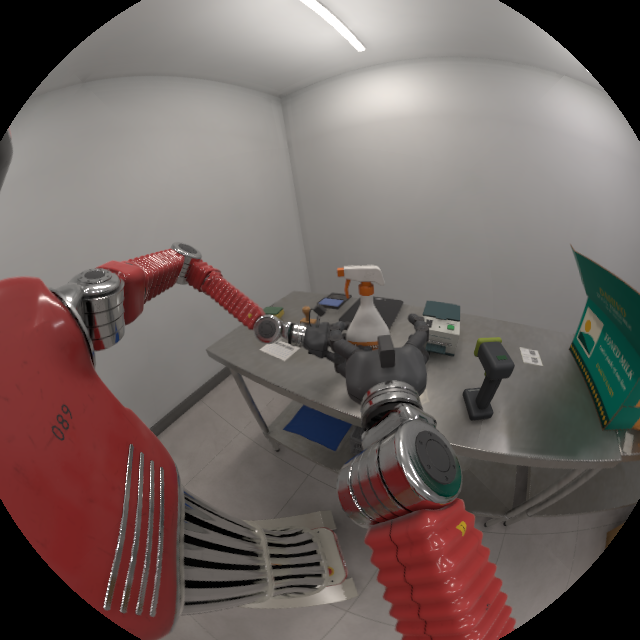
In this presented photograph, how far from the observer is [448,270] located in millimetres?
1802

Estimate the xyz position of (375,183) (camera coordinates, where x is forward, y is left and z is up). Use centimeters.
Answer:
(176.5, -52.4, 128.9)

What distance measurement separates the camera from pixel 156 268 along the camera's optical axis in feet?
1.17

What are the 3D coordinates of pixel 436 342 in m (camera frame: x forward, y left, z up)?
(0.581, -0.340, -0.066)

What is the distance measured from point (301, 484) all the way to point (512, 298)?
2.29 meters

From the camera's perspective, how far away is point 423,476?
93 millimetres

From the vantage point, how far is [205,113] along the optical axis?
1.09 meters

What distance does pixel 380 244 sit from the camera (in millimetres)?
2063

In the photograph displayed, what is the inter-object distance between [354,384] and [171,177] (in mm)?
1802

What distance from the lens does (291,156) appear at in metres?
2.02

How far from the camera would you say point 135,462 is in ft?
0.49

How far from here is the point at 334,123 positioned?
5.223 feet

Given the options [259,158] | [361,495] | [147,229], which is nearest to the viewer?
[361,495]

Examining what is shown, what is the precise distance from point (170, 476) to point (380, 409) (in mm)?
287

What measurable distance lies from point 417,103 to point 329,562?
298.9 cm

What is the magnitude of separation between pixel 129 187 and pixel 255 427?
6.189 feet

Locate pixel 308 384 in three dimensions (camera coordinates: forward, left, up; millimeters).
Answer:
(577, 31, -174)

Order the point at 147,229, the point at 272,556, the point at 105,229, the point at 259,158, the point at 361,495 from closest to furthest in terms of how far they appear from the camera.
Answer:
the point at 361,495 < the point at 272,556 < the point at 105,229 < the point at 147,229 < the point at 259,158

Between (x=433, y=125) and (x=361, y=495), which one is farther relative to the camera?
(x=433, y=125)

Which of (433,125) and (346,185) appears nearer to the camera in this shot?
(433,125)

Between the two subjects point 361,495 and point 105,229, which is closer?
point 361,495

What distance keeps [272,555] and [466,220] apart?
7.806 ft

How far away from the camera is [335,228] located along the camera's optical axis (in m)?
2.24
